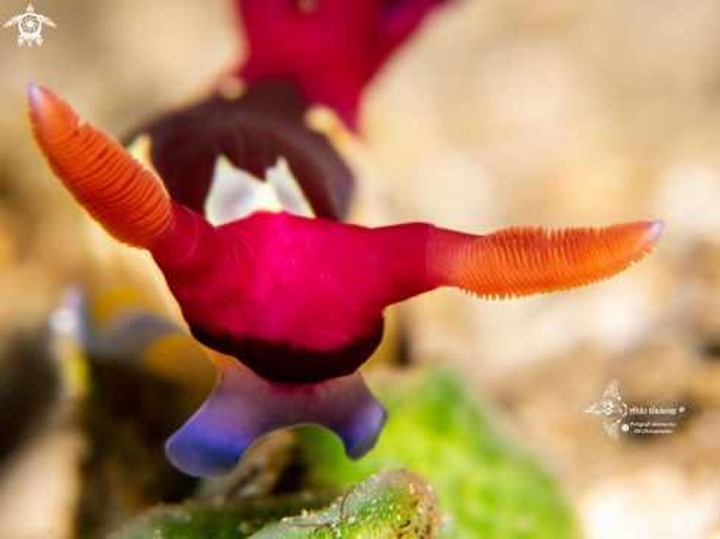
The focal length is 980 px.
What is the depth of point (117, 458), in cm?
3.4
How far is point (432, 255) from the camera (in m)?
0.02
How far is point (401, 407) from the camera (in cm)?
3.2
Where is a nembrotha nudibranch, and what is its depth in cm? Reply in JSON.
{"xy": [302, 287], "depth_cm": 2.3}
